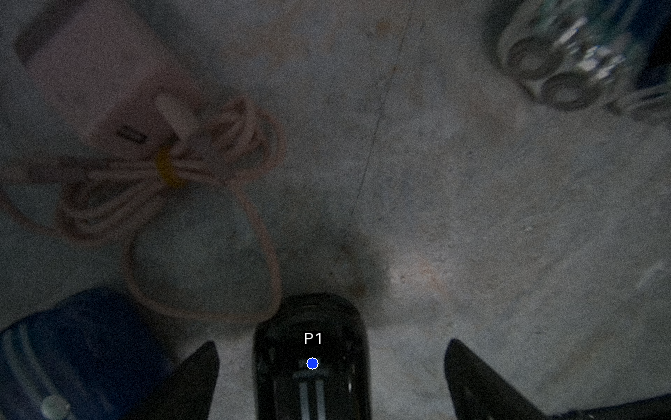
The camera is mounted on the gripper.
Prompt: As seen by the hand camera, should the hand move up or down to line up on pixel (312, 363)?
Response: down

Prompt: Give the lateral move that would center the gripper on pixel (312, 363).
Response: left: 0.8 cm

